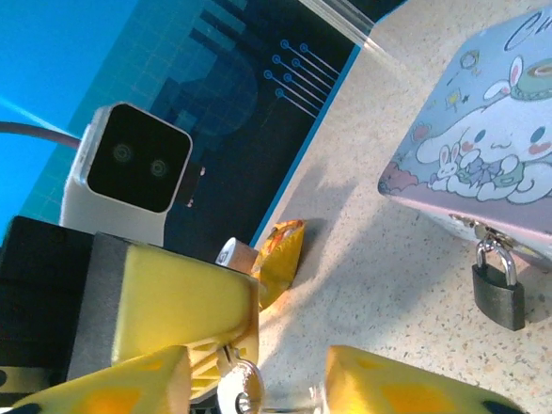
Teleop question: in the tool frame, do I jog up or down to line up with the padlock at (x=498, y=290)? down
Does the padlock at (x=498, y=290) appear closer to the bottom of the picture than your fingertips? no
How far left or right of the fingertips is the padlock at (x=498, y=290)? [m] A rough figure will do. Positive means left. -0.13
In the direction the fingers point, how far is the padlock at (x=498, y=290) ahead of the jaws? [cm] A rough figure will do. 10
